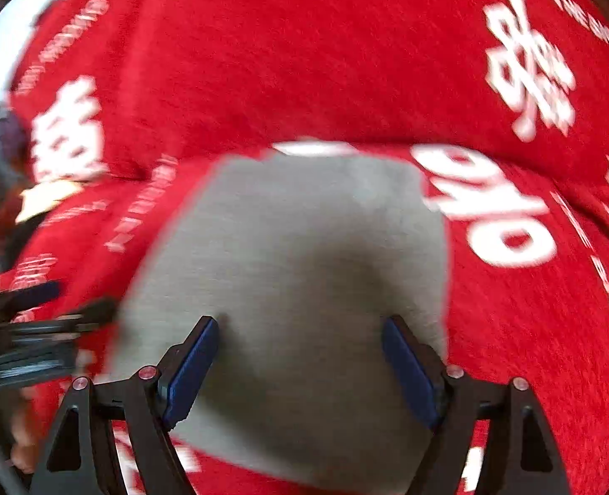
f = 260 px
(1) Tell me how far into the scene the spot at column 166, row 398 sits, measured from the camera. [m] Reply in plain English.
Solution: The distance between the lens and the spot at column 166, row 398 is 0.061 m.
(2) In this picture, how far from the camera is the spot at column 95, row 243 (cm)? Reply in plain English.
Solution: The camera sees the spot at column 95, row 243 at a depth of 30.5 cm.
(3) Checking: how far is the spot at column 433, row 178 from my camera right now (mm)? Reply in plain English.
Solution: The camera sees the spot at column 433, row 178 at a depth of 256 mm.
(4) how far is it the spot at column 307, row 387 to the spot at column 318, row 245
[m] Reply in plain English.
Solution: As the crow flies, the spot at column 307, row 387 to the spot at column 318, row 245 is 0.088 m.
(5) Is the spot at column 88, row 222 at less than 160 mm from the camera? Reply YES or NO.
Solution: NO
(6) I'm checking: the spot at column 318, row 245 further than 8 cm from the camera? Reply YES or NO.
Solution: YES
